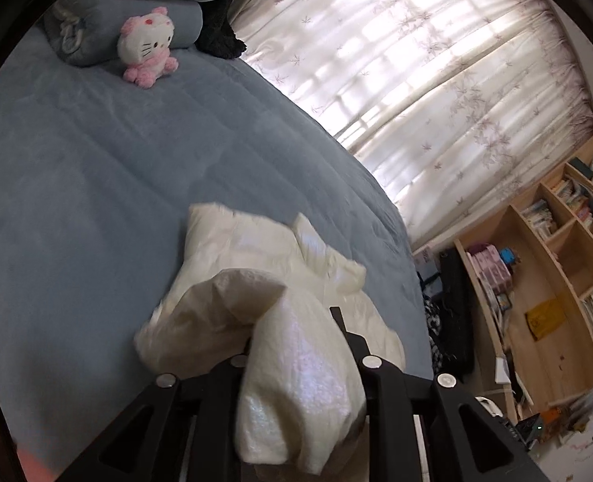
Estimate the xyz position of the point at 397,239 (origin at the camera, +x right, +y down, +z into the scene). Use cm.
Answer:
(46.5, -0.8, 107.9)

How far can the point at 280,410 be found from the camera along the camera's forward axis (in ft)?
0.189

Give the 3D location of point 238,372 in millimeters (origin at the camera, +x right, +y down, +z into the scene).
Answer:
(-20, 44, 73)

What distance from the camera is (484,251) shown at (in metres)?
1.196

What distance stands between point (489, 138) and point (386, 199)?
789mm

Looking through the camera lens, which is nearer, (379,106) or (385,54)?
(385,54)

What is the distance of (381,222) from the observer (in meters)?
1.042

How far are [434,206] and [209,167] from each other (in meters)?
1.332

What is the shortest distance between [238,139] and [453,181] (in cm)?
126.9

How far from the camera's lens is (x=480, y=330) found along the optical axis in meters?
0.988

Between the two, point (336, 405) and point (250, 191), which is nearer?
point (336, 405)

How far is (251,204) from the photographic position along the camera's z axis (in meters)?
0.500

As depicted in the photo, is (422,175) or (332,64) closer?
(332,64)

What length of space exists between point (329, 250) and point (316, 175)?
14.16 inches

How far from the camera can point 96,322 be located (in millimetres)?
184

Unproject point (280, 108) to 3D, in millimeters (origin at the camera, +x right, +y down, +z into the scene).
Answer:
(-68, -566, 948)

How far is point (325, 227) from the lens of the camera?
2.179 ft

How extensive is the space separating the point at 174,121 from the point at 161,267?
0.350 meters

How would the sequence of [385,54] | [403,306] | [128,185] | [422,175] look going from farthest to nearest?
[422,175] → [385,54] → [403,306] → [128,185]

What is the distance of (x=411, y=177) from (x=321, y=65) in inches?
32.70

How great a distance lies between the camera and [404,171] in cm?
133.9

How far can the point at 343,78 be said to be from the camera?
3.625 feet

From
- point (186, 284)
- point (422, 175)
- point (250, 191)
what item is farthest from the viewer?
point (422, 175)
